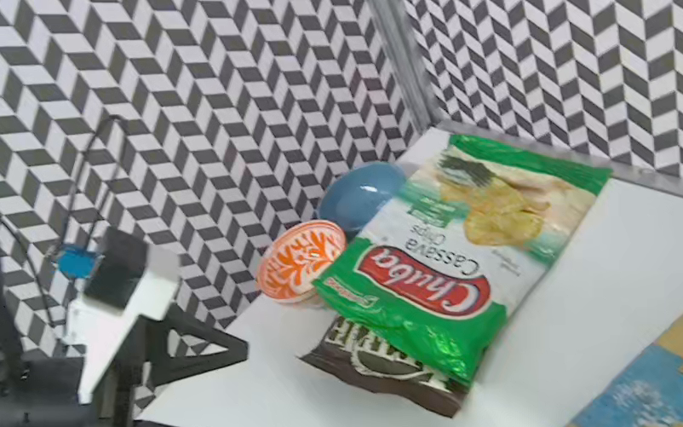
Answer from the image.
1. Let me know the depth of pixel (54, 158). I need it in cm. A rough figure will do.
Roughly 58 cm.
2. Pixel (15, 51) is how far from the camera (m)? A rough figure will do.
Estimated at 0.53 m.
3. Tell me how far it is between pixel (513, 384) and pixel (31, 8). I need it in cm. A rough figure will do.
It comes to 55 cm.
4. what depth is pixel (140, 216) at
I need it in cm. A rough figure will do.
Maybe 65 cm.
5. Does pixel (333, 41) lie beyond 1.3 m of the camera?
no
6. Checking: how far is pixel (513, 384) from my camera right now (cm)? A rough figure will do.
It's 51 cm away.
